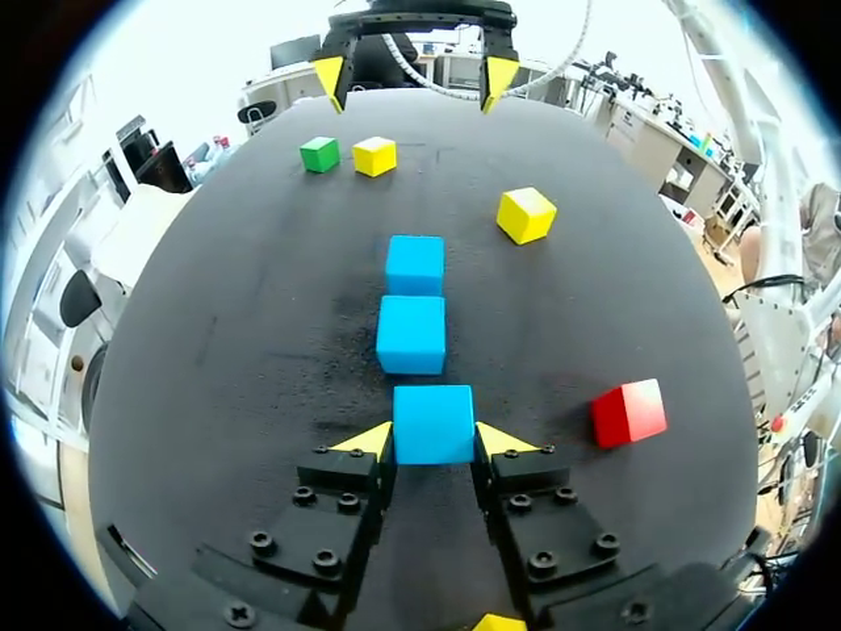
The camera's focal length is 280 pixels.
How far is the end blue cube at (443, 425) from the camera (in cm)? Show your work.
True span ≈ 3.0 cm
Opposite edges: (393, 425), (475, 425)
Apparent span = 475 − 393 = 82 px
Depth = focal length × true span ÷ apparent span = 280 × 3.0 ÷ 82 = 10.2 cm
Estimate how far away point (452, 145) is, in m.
0.285
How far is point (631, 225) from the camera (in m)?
0.230
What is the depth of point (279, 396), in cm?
13.4
